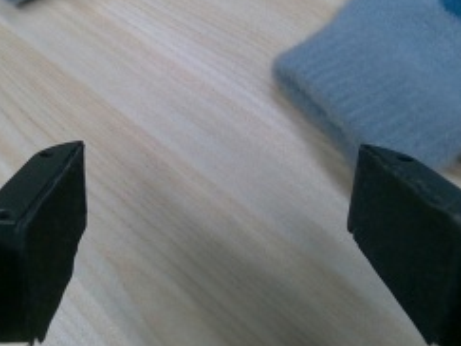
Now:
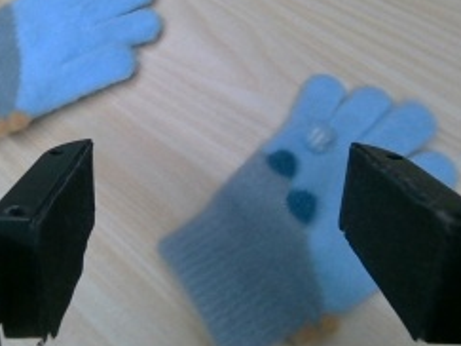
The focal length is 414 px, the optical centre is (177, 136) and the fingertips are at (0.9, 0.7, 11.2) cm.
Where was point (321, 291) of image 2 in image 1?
out of view
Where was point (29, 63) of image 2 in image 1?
out of view
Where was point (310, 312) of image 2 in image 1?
out of view
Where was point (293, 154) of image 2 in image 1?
out of view
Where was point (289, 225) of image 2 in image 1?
[447, 26]
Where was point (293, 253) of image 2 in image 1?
[455, 61]
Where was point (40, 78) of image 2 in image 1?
out of view
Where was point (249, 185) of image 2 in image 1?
out of view
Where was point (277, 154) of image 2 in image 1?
out of view
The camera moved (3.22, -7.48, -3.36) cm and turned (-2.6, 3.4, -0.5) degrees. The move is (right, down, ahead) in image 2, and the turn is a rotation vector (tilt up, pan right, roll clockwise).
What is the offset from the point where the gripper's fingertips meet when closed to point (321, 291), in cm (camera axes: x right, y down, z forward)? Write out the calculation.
Match in image 1: out of view, so can't triangulate
Depth by eye ≈ 15.8 cm
Right of the camera = (x - centre x) * depth / focal length = (321 - 177) * 15.8 / 414 = 5.5 cm
Down from the camera = (y - centre y) * depth / focal length = (291 - 136) * 15.8 / 414 = 5.9 cm
From the fingertips = (right, down, depth) - fingertips = (5.5, 5.9, 15.8) - (0.9, 0.7, 11.2) = (4.6, 5.2, 4.6) cm
Between the fingers? no
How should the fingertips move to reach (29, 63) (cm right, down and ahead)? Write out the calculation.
Match in image 1: out of view, so can't triangulate
Depth by eye ≈ 21.0 cm
Right of the camera = (x - centre x) * depth / focal length = (29 - 177) * 21.0 / 414 = -7.5 cm
Down from the camera = (y - centre y) * depth / focal length = (63 - 136) * 21.0 / 414 = -3.7 cm
From the fingertips = (right, down, depth) - fingertips = (-7.5, -3.7, 21.0) - (0.9, 0.7, 11.2) = (-8.4, -4.4, 9.8) cm
Between the fingers? no
